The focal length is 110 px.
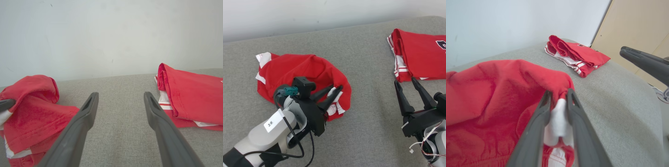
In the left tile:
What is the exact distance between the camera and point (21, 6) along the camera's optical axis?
0.46 m

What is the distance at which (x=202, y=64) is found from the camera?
0.43 m

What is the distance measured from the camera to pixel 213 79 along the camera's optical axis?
0.23 meters

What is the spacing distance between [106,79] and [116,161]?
0.26 m

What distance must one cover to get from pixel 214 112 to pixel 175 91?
68 mm

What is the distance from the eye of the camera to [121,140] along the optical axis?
0.18 m

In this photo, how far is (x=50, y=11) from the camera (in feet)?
1.48

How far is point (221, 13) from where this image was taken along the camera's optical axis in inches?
13.13

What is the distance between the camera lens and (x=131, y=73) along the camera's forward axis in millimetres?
519

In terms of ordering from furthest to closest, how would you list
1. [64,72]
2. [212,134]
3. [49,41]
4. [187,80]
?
[64,72], [49,41], [187,80], [212,134]

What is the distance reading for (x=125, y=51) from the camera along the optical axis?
0.47 m

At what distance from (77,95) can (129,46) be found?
11.30 inches

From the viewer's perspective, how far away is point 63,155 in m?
0.06

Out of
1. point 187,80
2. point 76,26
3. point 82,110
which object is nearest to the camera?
point 82,110

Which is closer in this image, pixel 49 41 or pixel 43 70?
pixel 49 41

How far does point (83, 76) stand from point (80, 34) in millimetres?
193

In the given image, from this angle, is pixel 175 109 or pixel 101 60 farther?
pixel 101 60

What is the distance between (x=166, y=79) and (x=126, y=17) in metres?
0.30

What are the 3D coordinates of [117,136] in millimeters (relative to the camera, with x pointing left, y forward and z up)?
(-10, 184, -90)

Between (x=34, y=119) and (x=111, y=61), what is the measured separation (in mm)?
397

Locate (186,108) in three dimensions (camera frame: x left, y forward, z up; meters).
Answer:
(-0.119, 0.160, -0.039)

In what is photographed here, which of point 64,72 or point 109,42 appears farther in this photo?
point 64,72

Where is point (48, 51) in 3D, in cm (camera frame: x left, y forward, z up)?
(27.7, 54.1, 14.1)
